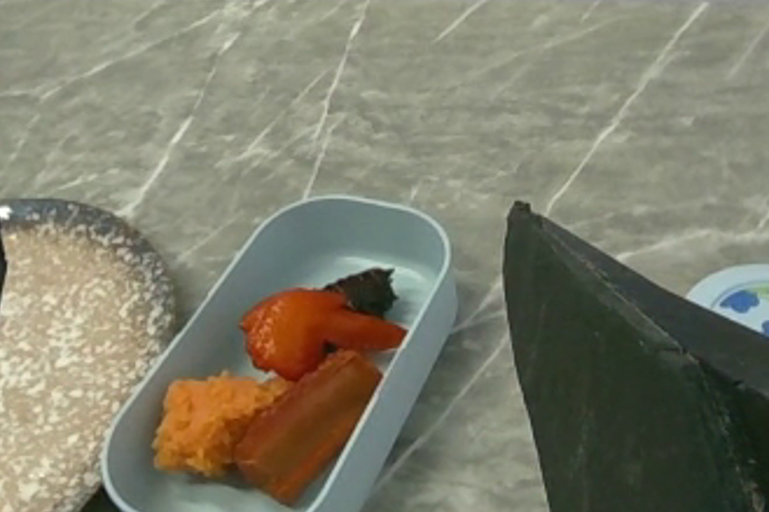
1. what's the forward distance to the speckled plate at (x=87, y=293) from the fingertips along the approach axis
I'd say 16.9 centimetres.
2. L/R offset to the speckled plate at (x=87, y=293) from the tips?
10.1 centimetres to the left to line up with the speckled plate at (x=87, y=293).
